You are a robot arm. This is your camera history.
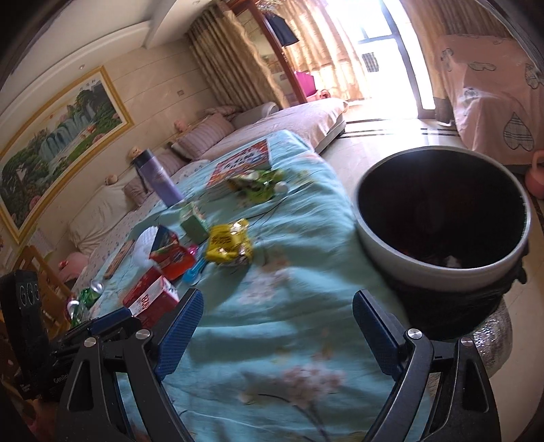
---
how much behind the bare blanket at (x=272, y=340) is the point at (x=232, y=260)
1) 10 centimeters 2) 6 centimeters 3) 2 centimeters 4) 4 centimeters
2

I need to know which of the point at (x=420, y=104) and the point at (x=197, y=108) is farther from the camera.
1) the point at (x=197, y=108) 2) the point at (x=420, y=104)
1

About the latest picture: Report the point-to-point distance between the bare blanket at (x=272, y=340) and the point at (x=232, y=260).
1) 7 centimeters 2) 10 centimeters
2

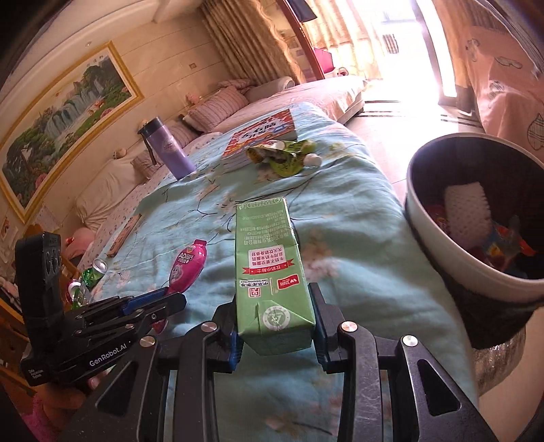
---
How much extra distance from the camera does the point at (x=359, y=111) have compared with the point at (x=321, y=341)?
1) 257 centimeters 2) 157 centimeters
2

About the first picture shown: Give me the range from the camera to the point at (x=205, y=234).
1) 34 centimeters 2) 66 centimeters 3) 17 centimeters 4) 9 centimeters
1

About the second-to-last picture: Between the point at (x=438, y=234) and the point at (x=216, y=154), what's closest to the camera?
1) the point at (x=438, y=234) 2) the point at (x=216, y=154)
1

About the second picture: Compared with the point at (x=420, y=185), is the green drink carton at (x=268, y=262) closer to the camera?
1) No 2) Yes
2

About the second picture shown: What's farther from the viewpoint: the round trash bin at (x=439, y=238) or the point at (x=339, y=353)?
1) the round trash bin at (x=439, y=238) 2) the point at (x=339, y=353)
1

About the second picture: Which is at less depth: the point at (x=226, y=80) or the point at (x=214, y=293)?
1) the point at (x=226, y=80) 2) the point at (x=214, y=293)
2

